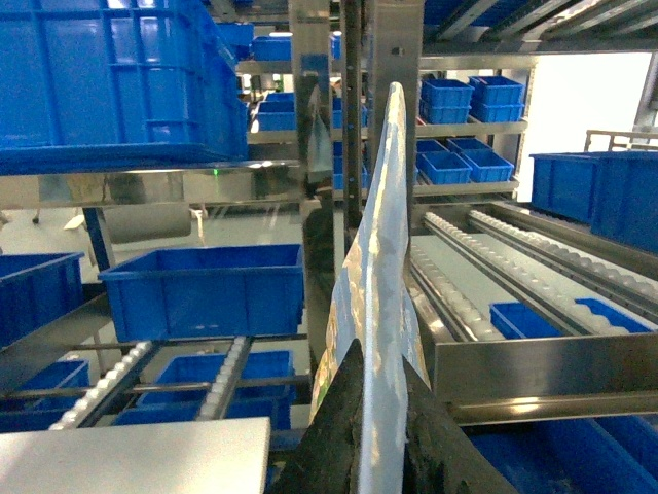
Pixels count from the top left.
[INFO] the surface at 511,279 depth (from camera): 75 centimetres
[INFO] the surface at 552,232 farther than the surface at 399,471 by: 95 centimetres
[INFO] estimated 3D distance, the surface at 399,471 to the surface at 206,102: 47 centimetres
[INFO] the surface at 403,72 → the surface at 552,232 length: 76 centimetres
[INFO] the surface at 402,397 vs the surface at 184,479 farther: the surface at 184,479
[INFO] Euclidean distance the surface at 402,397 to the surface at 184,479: 50 centimetres
